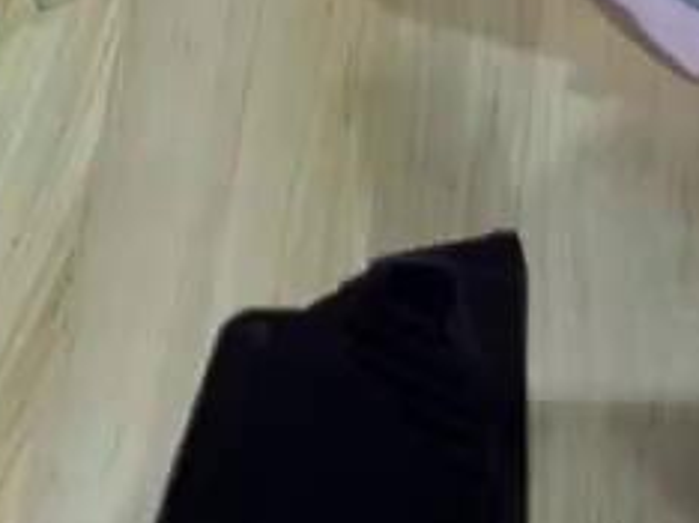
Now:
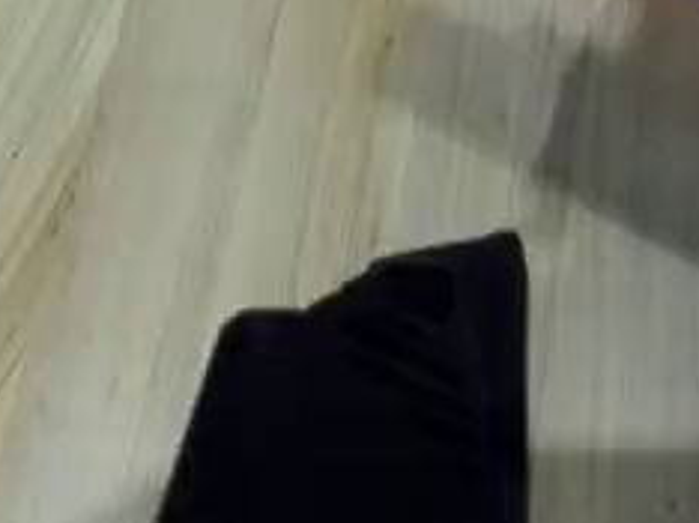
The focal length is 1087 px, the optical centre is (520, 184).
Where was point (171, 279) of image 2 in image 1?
[162, 349]
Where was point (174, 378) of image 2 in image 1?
[170, 440]
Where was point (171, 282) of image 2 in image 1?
[162, 352]
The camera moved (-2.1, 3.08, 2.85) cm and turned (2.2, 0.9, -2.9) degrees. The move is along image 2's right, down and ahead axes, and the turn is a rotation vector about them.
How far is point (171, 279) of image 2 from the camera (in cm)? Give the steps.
In image 1: (162, 349)
Lens distortion: small
Without the rotation = (162, 349) rotated by (-2.2, -0.9, 2.9) degrees = (132, 374)
Shift in y = 374 − 279 = 95 px
Pixels from centre = 374 − 184 = 190 px
Depth = (focal length × move down − pixels from centre × move ahead) ÷ shift = (1087 × 3.08 − 190 × 2.85) ÷ 95 = (3347.96 − 541.5) ÷ 95 = 2806.46 ÷ 95 = 29.5 cm
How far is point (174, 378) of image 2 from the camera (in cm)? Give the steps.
In image 1: (170, 440)
Lens distortion: small
Without the rotation = (170, 440) rotated by (-2.2, -0.9, 2.9) degrees = (134, 467)
Shift in y = 467 − 378 = 89 px
Pixels from centre = 467 − 184 = 283 px
Depth = (focal length × move down − pixels from centre × move ahead) ÷ shift = (1087 × 3.08 − 283 × 2.85) ÷ 89 = (3347.96 − 806.55) ÷ 89 = 2541.41 ÷ 89 = 28.6 cm
